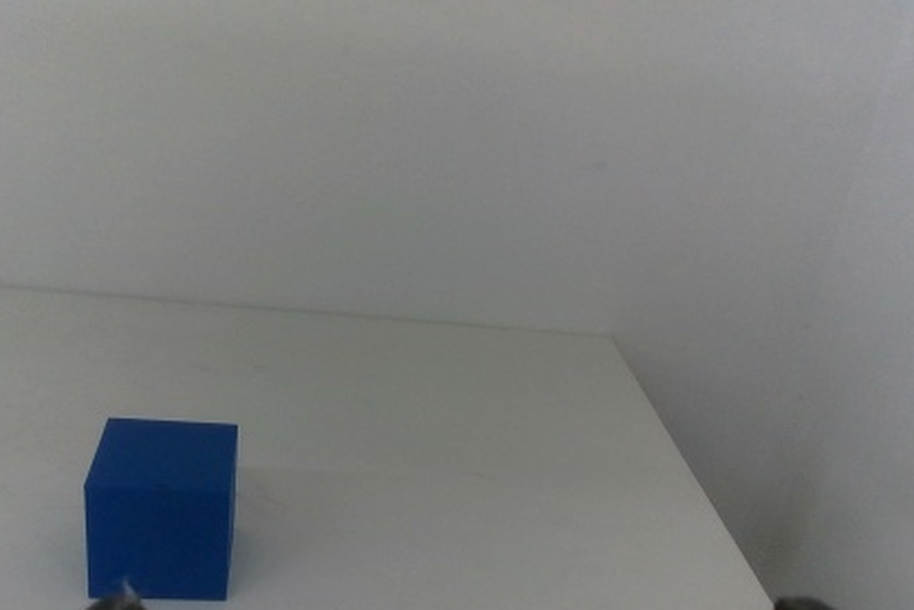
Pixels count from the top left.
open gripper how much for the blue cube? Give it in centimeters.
5.3 cm

